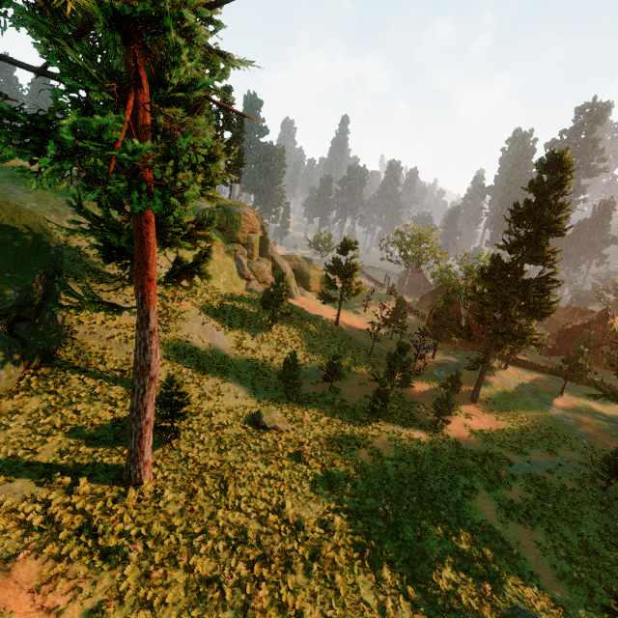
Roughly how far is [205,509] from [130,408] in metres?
4.52

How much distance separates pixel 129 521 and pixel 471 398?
33.2 meters

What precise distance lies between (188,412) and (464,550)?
1425 centimetres

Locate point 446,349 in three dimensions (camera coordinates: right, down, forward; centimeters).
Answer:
(1986, 578, 4459)

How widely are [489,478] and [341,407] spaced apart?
432 inches

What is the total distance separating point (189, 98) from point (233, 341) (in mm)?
18970

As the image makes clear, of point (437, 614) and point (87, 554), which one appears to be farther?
point (437, 614)

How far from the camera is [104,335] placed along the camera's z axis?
19250 mm

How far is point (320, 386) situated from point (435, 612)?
17960 millimetres

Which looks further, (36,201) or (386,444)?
(36,201)

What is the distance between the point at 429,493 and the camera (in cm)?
1759

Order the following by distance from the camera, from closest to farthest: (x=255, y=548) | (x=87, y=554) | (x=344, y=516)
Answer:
(x=87, y=554) → (x=255, y=548) → (x=344, y=516)

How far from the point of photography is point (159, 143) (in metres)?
14.0

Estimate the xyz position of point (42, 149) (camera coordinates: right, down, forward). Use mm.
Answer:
(-4688, -2816, 5445)

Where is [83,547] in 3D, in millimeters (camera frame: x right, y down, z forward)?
(-6162, 6532, 8445)

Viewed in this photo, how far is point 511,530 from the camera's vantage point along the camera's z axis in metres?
17.2

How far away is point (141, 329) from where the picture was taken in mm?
10008

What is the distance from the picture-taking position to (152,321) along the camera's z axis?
1002cm

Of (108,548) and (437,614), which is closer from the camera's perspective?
(108,548)

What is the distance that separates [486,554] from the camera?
48.2ft

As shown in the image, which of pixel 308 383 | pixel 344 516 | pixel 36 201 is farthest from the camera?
pixel 36 201

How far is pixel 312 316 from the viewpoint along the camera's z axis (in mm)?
40781

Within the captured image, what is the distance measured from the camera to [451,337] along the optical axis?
38.4 metres
